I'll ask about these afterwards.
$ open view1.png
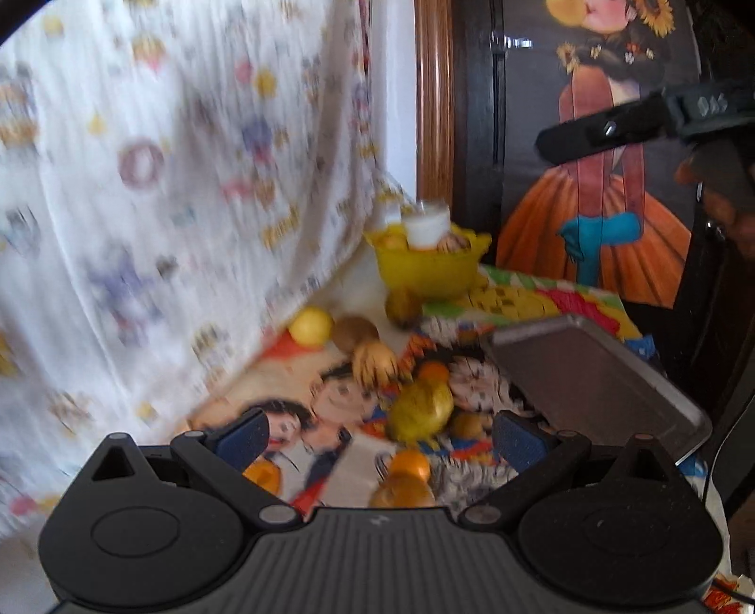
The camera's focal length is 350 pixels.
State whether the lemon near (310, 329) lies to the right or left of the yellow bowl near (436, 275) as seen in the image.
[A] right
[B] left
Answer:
B
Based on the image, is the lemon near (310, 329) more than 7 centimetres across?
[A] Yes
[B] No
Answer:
B
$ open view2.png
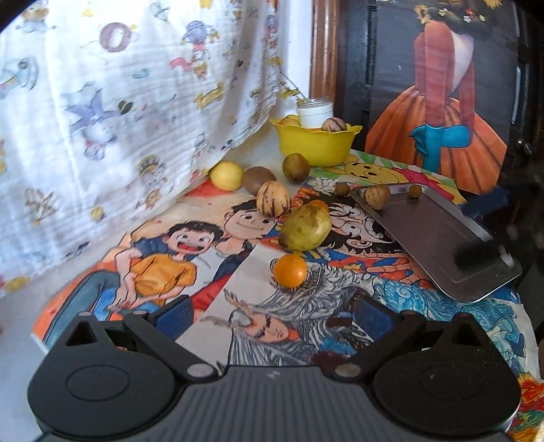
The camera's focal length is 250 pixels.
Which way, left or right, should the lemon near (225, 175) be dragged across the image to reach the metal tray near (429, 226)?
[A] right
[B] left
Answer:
A
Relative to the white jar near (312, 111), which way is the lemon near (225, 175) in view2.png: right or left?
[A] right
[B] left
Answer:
B
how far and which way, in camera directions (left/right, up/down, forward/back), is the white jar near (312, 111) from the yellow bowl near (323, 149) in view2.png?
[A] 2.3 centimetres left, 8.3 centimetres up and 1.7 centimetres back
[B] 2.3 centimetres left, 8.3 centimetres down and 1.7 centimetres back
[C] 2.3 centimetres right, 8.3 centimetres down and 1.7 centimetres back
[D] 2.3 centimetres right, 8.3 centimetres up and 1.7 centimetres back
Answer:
A
